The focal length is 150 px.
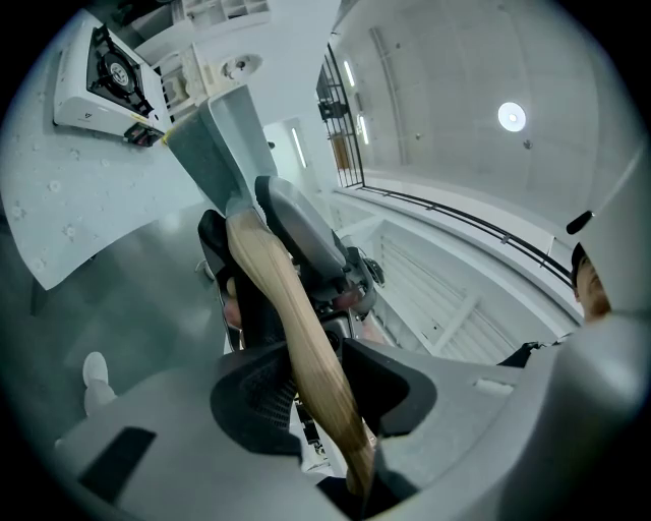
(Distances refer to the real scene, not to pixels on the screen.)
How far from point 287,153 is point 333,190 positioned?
1550 mm

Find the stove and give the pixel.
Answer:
[103,72]

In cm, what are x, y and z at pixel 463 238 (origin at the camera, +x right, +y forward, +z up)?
(125.1, 112.4, 21.8)

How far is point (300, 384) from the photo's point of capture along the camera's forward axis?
0.082 metres

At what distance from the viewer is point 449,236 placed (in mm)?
1242

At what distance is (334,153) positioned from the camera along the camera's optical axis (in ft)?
10.884

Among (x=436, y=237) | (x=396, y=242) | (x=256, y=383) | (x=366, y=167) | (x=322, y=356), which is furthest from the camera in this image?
(x=366, y=167)

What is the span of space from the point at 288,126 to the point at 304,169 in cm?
117.5

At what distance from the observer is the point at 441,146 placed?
2.304m

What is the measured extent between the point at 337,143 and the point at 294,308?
4.271 metres

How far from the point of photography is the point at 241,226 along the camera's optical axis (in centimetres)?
10.3

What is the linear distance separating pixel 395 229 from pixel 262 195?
6.598 feet

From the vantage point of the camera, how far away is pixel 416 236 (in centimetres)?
151.6

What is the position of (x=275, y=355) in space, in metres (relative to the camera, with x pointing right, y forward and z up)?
(-0.029, 0.078, -0.053)

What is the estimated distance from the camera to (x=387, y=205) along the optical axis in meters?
2.091

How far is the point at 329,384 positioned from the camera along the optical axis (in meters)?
0.079

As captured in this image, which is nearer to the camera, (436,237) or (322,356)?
(322,356)

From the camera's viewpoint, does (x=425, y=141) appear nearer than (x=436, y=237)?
No
